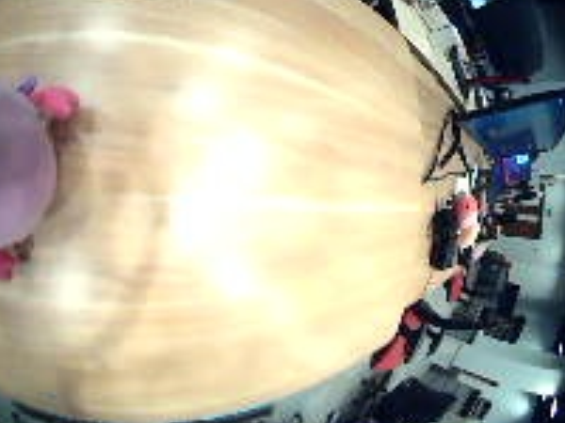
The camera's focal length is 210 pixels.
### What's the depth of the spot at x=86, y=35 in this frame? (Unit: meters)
0.103 meters

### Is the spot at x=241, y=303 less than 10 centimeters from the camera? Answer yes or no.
no

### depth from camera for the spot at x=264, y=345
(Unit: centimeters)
26.3 centimeters

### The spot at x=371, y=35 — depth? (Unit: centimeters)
30.5 centimeters

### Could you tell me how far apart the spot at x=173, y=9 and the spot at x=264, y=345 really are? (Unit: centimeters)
42.2 centimeters

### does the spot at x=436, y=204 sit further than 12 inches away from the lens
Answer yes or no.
yes

